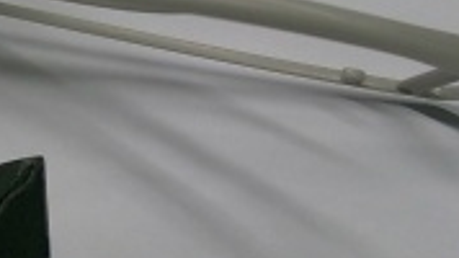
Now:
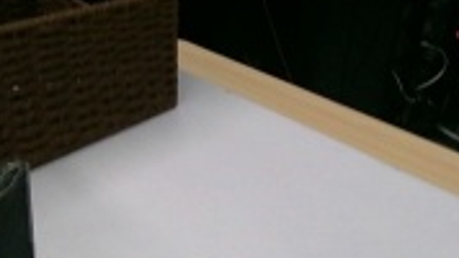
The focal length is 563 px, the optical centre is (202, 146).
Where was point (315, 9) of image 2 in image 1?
out of view
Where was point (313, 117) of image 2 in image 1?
out of view
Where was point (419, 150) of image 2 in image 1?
out of view
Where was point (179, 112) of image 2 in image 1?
out of view
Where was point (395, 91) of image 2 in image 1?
out of view
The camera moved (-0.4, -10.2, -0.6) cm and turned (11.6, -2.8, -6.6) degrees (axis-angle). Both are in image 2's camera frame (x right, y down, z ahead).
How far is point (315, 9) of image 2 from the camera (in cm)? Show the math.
In image 1: out of view, so can't triangulate
Depth by eye: about 159.7 cm
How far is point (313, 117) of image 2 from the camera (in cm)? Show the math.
In image 1: out of view, so can't triangulate
Depth by eye: about 58.8 cm
